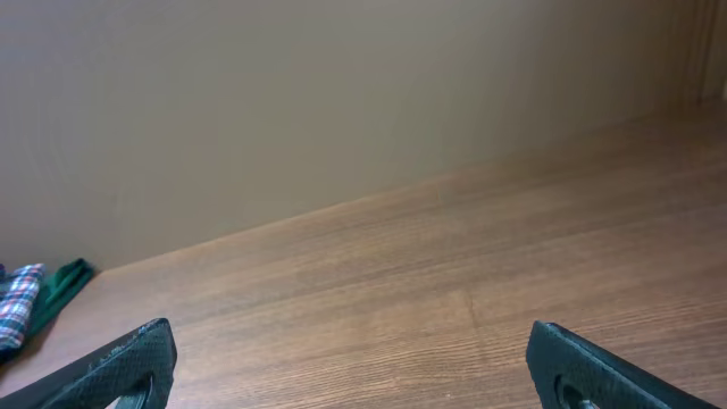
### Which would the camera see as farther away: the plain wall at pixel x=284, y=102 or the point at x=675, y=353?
The plain wall at pixel x=284, y=102

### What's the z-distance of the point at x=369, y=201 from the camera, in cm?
Around 60.2 cm

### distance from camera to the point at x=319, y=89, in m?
Around 0.546 m

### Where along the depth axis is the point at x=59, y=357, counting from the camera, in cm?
Around 47.8 cm

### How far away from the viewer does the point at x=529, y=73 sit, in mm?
Around 535 mm

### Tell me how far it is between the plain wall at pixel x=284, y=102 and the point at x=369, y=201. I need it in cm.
Around 20.3 cm

